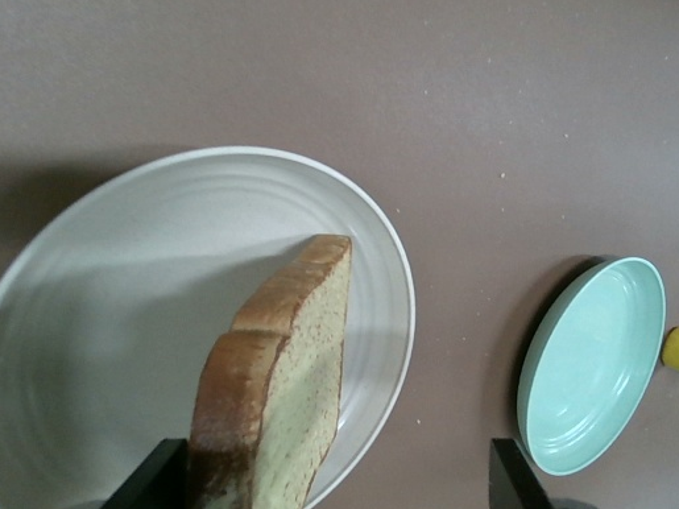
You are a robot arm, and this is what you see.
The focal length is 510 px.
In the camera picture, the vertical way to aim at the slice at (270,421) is up.
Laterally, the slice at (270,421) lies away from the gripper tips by 18 millimeters to the left.
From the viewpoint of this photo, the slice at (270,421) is 142 millimeters away.
